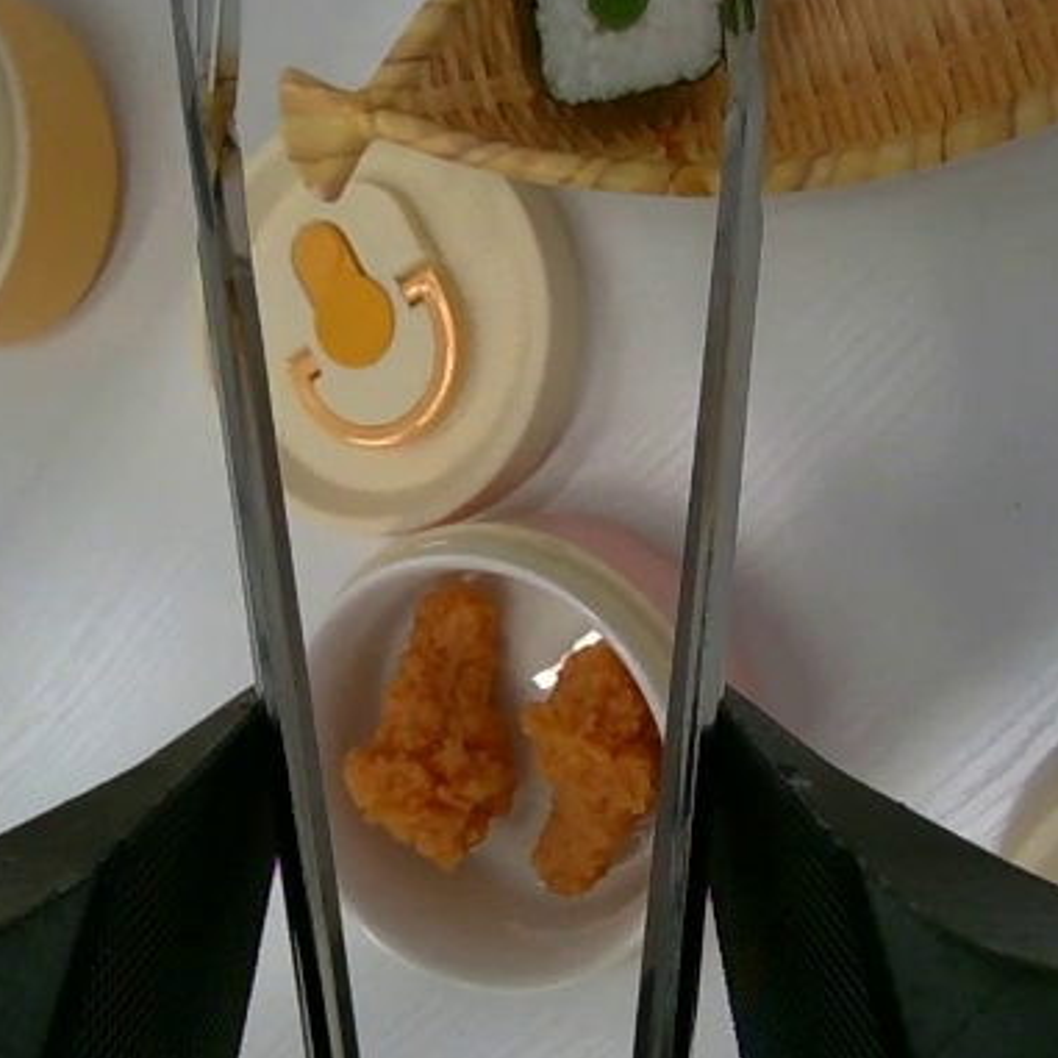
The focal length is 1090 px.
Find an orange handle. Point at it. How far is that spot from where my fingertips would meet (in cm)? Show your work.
Where the fingertips would meet: pixel (486, 704), depth ≈ 14.9 cm
Orange handle: pixel (379, 340), depth ≈ 28.9 cm
Ahead = object depth - fingertip depth = 28.9 - 14.9 = 14.0 cm
Right of the fingertips ≈ -3.2 cm
Down from the fingertips ≈ -7.8 cm
Straight-line distance = √(ahead² + right² + down²) = √(14.0² + (-3.2)² + (-7.8)²) = 16.3 cm
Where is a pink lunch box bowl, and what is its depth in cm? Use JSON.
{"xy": [612, 553], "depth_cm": 26.2}
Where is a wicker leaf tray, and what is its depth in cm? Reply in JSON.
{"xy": [1014, 48], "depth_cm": 22.0}
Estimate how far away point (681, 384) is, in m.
0.274
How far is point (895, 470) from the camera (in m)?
0.256
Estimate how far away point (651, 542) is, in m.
0.284
